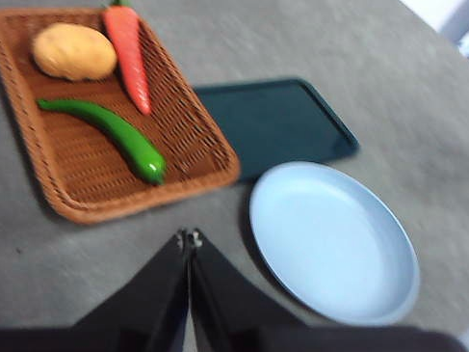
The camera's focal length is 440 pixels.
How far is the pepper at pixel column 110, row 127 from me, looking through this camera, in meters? ~0.46 meters
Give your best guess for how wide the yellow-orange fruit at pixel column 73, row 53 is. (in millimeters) ~62 millimeters
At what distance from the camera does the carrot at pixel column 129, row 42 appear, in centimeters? ~52 centimeters
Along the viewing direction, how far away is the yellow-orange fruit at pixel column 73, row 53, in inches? ~19 inches
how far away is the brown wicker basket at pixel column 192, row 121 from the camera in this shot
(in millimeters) ~481 millimeters
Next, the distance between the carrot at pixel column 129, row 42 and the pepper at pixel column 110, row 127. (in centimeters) ~12 centimeters
